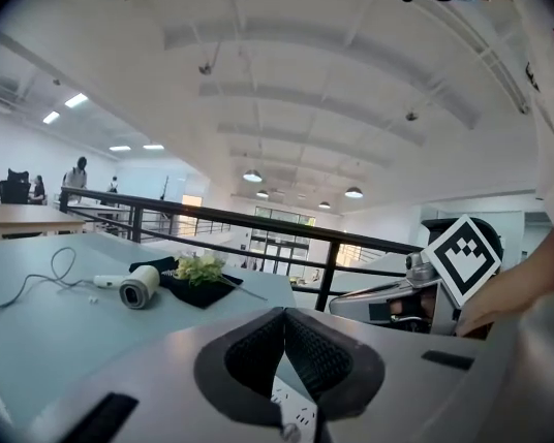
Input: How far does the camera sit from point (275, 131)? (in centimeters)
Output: In this image, the depth of point (275, 131) is roughly 406.9 cm.
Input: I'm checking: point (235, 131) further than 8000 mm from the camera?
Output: No
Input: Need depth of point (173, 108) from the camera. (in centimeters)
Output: Seen from the camera, point (173, 108) lies at a depth of 233.6 cm.
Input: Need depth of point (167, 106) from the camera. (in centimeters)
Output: Point (167, 106) lies at roughly 219.4 cm from the camera.
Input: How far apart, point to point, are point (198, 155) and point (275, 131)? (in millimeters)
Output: A string stretched from point (198, 155) to point (275, 131) would measure 2174 mm.
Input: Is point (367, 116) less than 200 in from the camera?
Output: Yes
